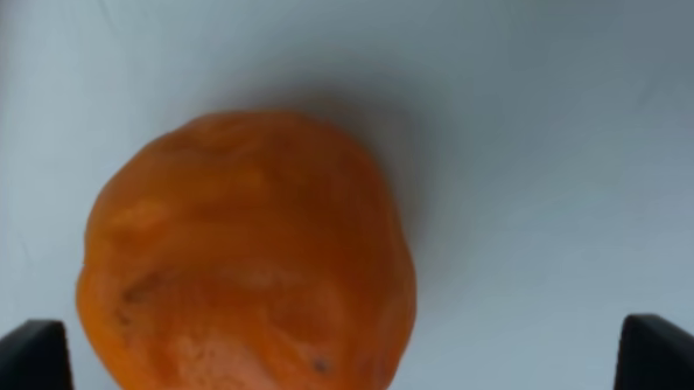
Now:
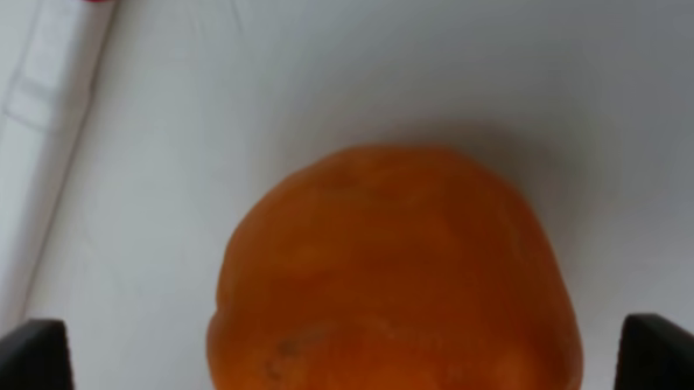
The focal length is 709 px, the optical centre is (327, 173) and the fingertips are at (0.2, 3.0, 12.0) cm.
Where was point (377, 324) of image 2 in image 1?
[210, 267]
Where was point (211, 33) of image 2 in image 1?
[82, 19]
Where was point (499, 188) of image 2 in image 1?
[335, 142]
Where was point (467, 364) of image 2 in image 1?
[289, 298]
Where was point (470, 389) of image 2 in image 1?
[297, 321]
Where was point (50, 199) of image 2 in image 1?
out of view
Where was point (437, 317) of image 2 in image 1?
[263, 257]
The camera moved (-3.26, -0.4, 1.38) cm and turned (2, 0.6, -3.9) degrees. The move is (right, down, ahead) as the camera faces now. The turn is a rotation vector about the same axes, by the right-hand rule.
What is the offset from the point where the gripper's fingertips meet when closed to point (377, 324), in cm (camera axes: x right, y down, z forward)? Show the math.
Same point in image 1: (210, 267)
Lens distortion: small
Without the rotation = (210, 267) rotated by (-2, -0.6, 3.9) degrees = (195, 284)
Disparity in x = 195 - 377 = -182 px
Pixels from centre = 195 - 327 = -132 px
Depth = (focal length * move right - pixels from centre * move ahead) / disparity = (709 * (-3.26) - (-132) * 1.38) / (-182) = (-2311.34 - (-182.16)) / (-182) = -2129.18 / (-182) = 11.7 cm
Right of the camera = (x - centre x) * depth / focal length = (377 - 327) * 11.7 / 709 = 0.8 cm
Down from the camera = (y - centre y) * depth / focal length = (324 - 173) * 11.7 / 709 = 2.5 cm
From the fingertips = (right, down, depth) - fingertips = (0.8, 2.5, 11.7) - (0.2, 3.0, 12.0) = (0.6, -0.5, -0.3) cm
Between the fingers? yes
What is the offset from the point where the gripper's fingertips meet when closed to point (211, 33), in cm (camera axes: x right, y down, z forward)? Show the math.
Same point in image 1: (82, 19)
Lens distortion: small
Without the rotation = (82, 19) rotated by (-2, -0.6, 3.9) degrees = (86, 28)
Disparity in x = 86 - 211 = -125 px
Pixels from centre = 86 - 327 = -241 px
Depth = (focal length * move right - pixels from centre * move ahead) / disparity = (709 * (-3.26) - (-241) * 1.38) / (-125) = (-2311.34 - (-332.58)) / (-125) = -1978.76 / (-125) = 15.8 cm
Right of the camera = (x - centre x) * depth / focal length = (211 - 327) * 15.8 / 709 = -2.6 cm
Down from the camera = (y - centre y) * depth / focal length = (33 - 173) * 15.8 / 709 = -3.1 cm
From the fingertips = (right, down, depth) - fingertips = (-2.6, -3.1, 15.8) - (0.2, 3.0, 12.0) = (-2.8, -6.1, 3.8) cm
Between the fingers? no
